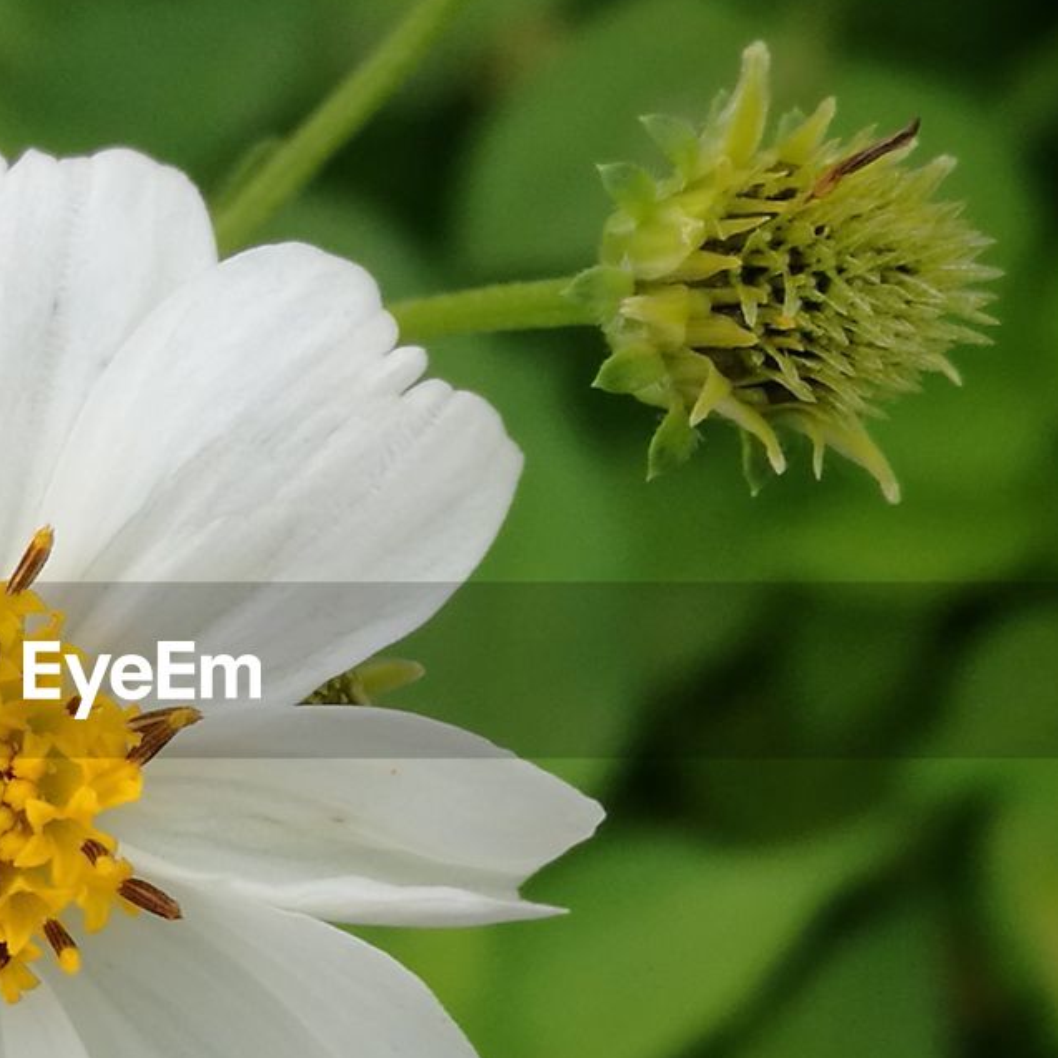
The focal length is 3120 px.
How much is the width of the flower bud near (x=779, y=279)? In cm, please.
1.1

